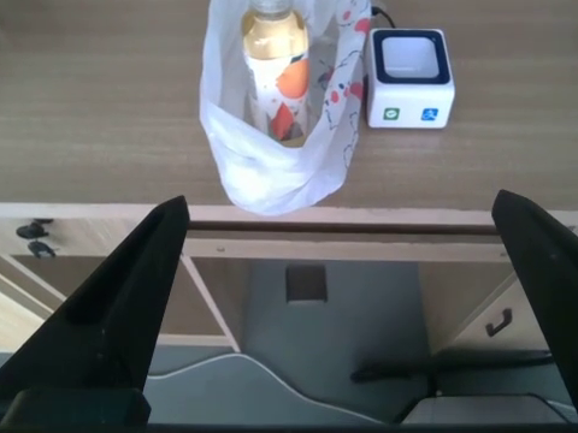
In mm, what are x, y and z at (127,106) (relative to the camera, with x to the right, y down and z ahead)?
(-206, -140, 521)

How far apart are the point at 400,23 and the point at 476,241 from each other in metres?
0.361

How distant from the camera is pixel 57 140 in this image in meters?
0.489

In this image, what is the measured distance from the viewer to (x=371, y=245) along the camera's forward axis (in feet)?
1.673

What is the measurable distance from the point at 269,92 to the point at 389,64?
16.1 centimetres

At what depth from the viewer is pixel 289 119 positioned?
43.0 cm

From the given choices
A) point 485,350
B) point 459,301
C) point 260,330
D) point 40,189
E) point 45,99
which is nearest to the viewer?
point 40,189

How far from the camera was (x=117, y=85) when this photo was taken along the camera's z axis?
54.4 centimetres

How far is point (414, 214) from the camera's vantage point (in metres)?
0.425

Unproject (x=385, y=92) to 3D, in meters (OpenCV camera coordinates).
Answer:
(0.109, -0.138, 0.447)

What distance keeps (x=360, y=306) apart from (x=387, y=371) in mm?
182

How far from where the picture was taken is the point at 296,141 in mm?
461

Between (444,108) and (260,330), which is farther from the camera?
(260,330)

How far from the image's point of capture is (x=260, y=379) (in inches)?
39.21

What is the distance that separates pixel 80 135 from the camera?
492mm

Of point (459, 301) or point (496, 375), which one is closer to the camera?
point (459, 301)

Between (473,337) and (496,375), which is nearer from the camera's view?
(473,337)

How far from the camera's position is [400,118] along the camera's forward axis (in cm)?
47.0

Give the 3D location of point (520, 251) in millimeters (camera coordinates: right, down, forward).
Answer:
(67, 10, 113)

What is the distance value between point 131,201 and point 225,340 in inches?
25.92

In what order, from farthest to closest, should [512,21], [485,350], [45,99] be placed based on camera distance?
1. [485,350]
2. [512,21]
3. [45,99]

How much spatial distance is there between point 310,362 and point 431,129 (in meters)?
0.724

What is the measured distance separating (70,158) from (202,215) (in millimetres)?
176
